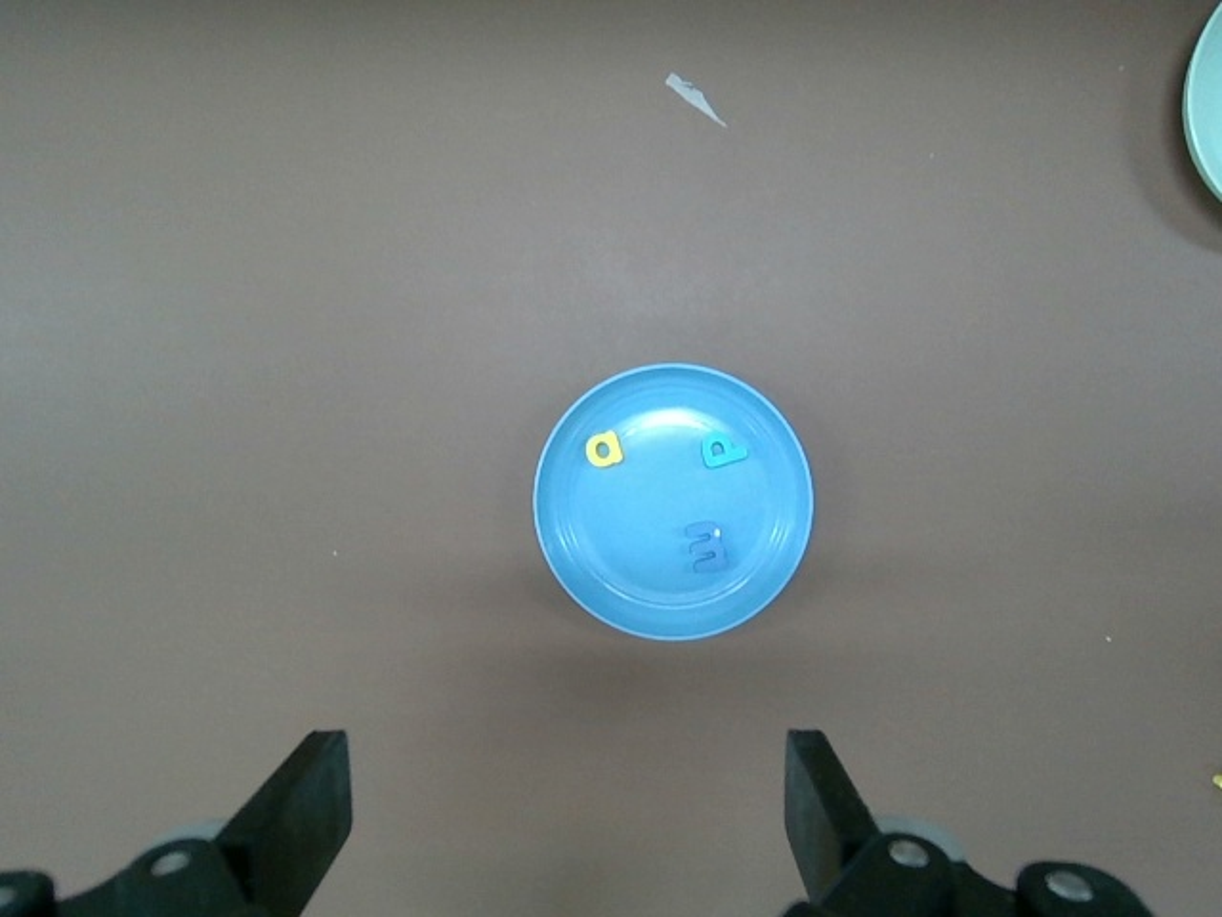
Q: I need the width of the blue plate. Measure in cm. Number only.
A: 19.8
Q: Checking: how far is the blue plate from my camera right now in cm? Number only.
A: 54.6
